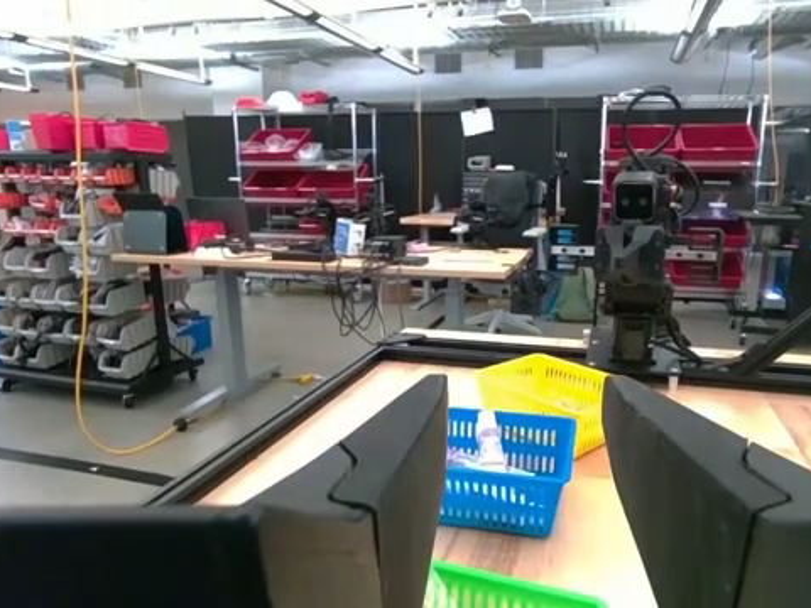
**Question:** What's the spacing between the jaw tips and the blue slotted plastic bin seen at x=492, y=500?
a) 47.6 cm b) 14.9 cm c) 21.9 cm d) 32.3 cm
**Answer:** d

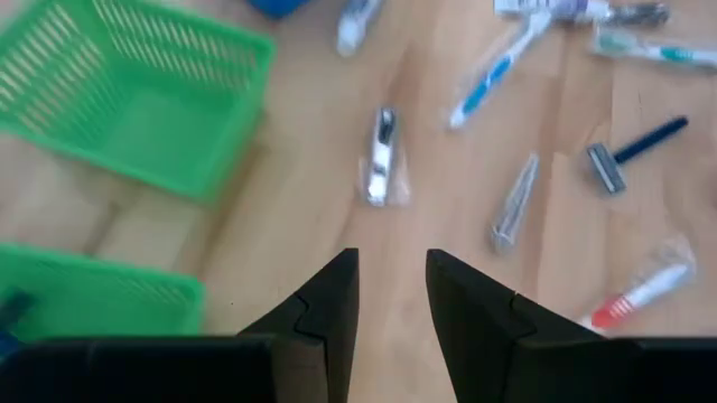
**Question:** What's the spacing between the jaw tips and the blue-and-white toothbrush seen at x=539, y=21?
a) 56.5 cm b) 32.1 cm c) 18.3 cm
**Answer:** b

